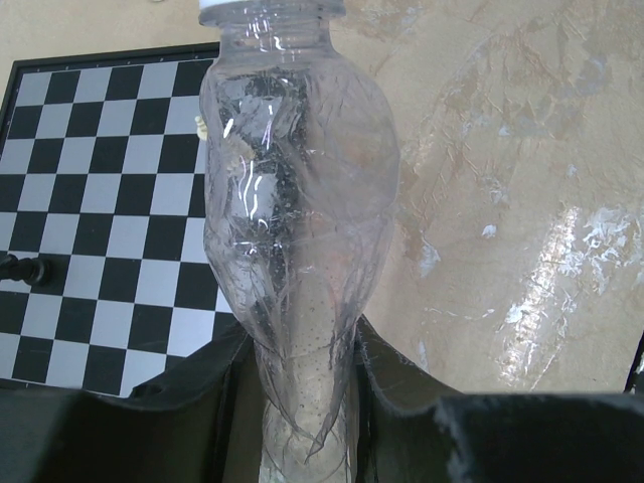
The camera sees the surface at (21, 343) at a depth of 323 mm.
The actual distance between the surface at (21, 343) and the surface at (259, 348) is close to 334 mm.
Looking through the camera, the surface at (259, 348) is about 97 mm away.
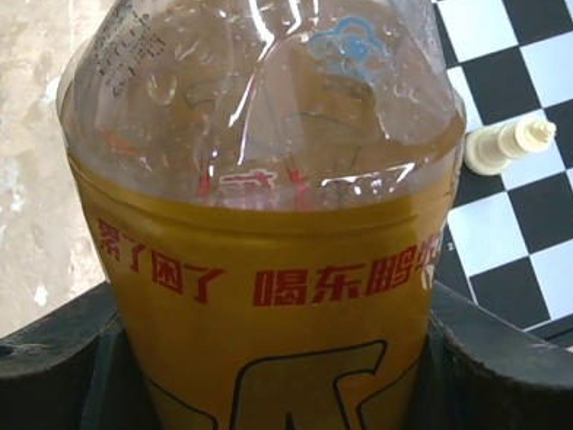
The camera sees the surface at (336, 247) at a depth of 67 mm.
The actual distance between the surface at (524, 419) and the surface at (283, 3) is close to 49 mm.
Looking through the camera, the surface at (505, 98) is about 304 mm away.
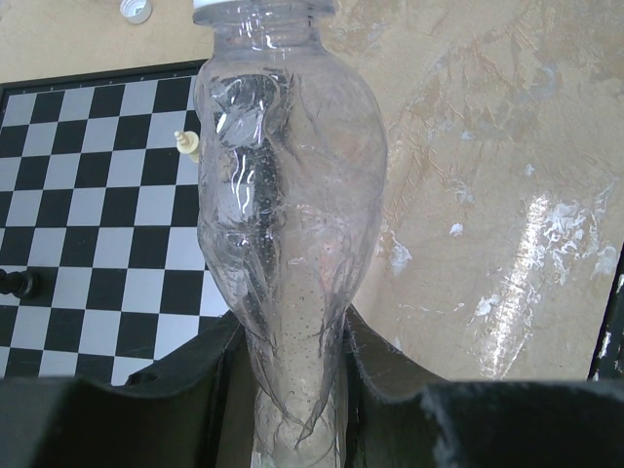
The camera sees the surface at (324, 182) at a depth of 81 mm.
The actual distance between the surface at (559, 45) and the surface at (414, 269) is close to 214 mm.
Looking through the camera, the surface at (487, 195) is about 286 mm away.
